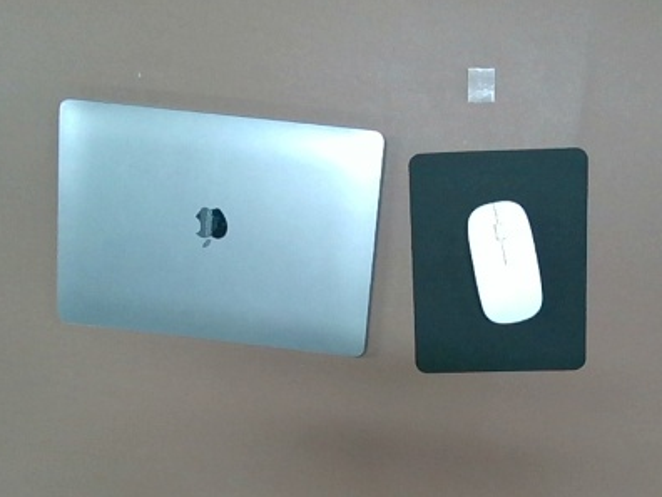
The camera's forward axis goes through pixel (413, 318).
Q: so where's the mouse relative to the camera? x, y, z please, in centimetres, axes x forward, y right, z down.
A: (59.7, 7.9, -8.4)
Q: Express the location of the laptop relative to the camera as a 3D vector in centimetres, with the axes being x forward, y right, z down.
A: (60.5, -19.0, -8.6)
